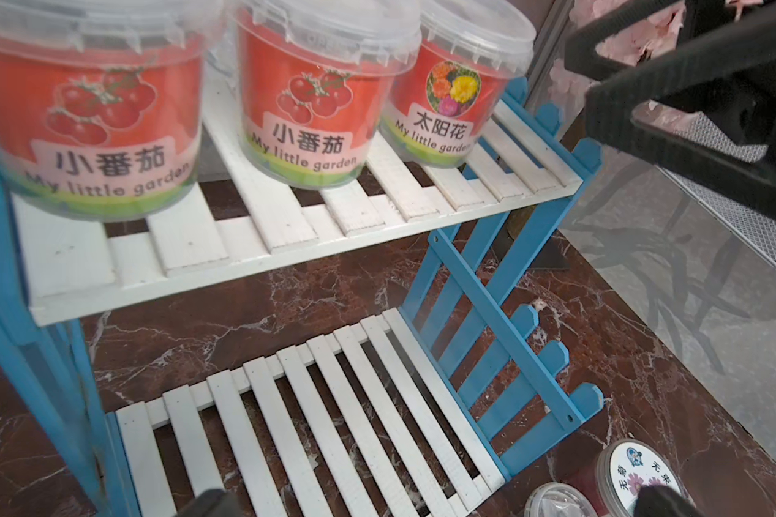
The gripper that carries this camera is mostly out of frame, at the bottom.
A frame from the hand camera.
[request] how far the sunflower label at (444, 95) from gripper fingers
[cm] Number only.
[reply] 15.7
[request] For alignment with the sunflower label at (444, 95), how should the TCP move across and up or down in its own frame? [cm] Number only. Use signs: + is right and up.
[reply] 0.4, 7.2
